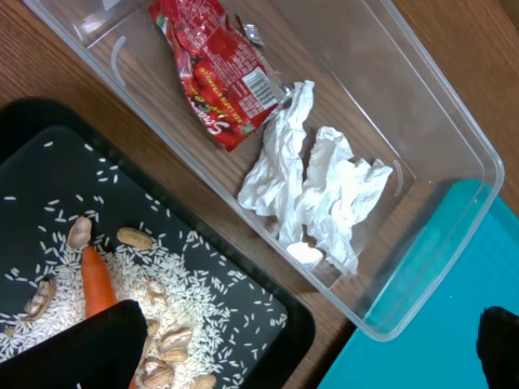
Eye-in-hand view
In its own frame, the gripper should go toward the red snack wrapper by 73 millimetres to the left and 42 millimetres up.
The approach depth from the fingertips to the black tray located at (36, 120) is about 175 millimetres.
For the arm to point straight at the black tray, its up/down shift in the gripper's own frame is 11 millimetres up.
